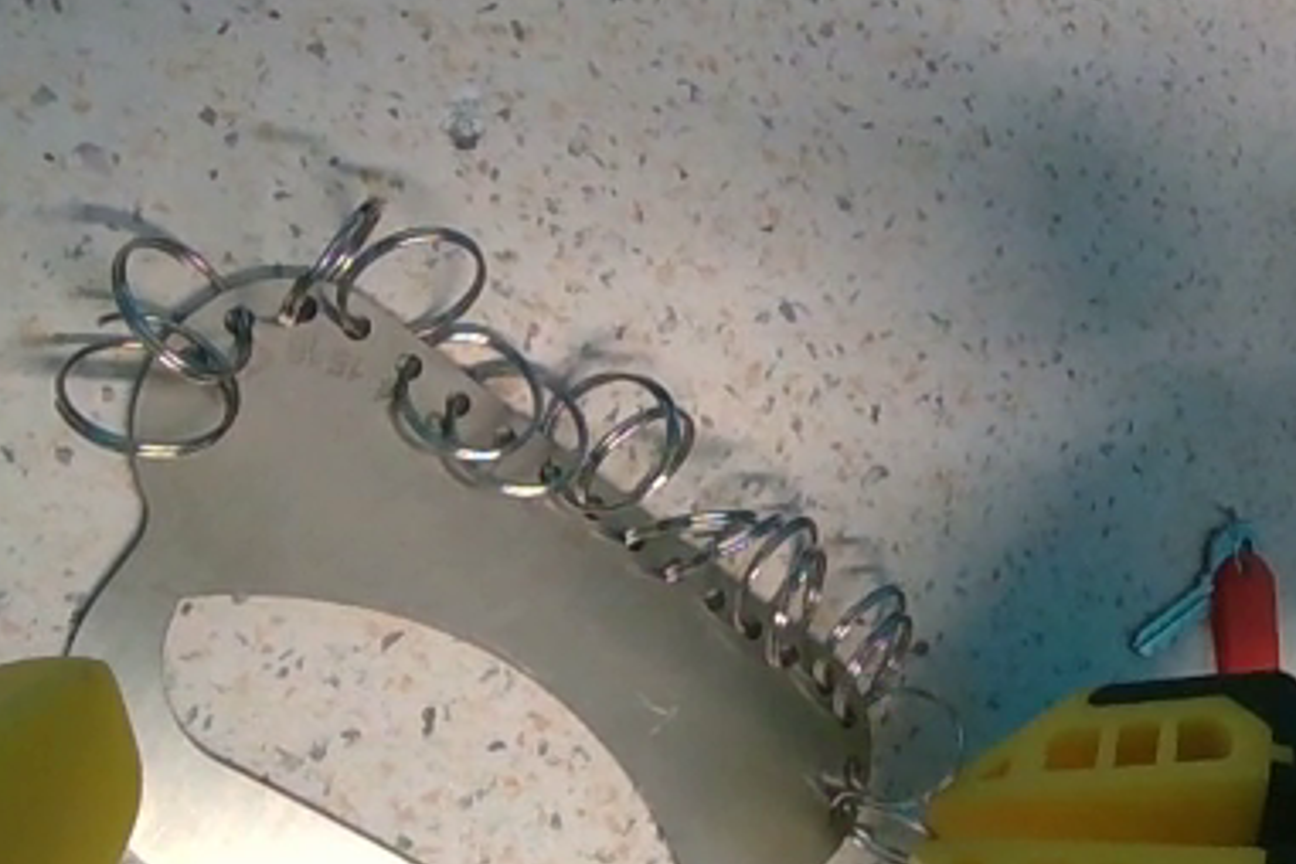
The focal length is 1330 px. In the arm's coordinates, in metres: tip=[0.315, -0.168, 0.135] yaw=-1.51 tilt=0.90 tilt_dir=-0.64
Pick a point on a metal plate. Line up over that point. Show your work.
Metal plate: at (311, 505)
Spot straight below the gripper: (242, 597)
Error right in the picture ≈ 0.009 m
Error up in the picture ≈ 0.013 m
Picture right, in the arm's axes = (cos(yaw), sin(yaw)) = (cos(-1.51), sin(-1.51)) = (0.061, -0.998)
Picture up, in the arm's axes = (-sin(yaw), cos(yaw)) = (0.998, 0.061)
Move = error right * picture right + error up * picture up = 0.009 * (0.061, -0.998) + 0.013 * (0.998, 0.061) = (0.014, -0.008) m
Goal = tip + move = (0.315, -0.168) + (0.014, -0.008) = (0.329, -0.176) m
Distance to move = sqrt(0.014^2 + (-0.008)^2) = 0.016 m
Lined up before the move (within 0.02 m)? 0.016 < 0.02, so yes
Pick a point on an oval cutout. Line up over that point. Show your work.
Oval cutout: at (379, 719)
Spot straight below the gripper: (242, 597)
Error right in the picture ≈ 0.022 m
Error up in the picture ≈ -0.018 m
Picture right, in the arm's axes = (cos(yaw), sin(yaw)) = (cos(-1.51), sin(-1.51)) = (0.061, -0.998)
Picture up, in the arm's axes = (-sin(yaw), cos(yaw)) = (0.998, 0.061)
Move = error right * picture right + error up * picture up = 0.022 * (0.061, -0.998) + (-0.018) * (0.998, 0.061) = (-0.017, -0.023) m
Goal = tip + move = (0.315, -0.168) + (-0.017, -0.023) = (0.298, -0.191) m
Distance to move = sqrt((-0.017)^2 + (-0.023)^2) = 0.029 m
Lined up before the move (within 0.02 m)? 0.029 >= 0.02, so no
